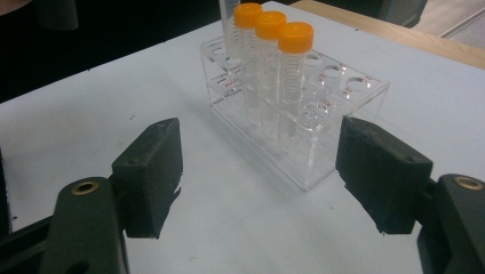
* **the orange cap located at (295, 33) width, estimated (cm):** 2.0
